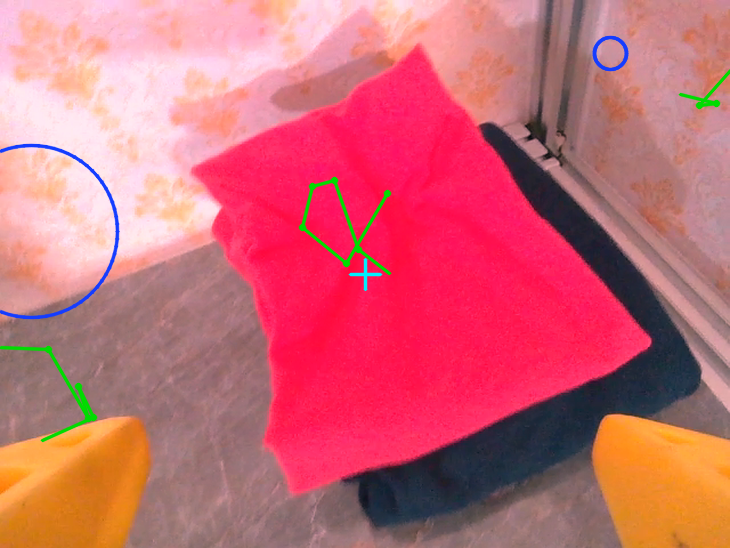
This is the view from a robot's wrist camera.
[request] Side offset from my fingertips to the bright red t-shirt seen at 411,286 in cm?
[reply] right 2.0 cm
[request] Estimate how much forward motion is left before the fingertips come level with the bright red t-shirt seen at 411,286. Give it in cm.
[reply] ~11.7 cm
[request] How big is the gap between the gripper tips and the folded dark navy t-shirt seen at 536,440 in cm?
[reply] ~13.5 cm
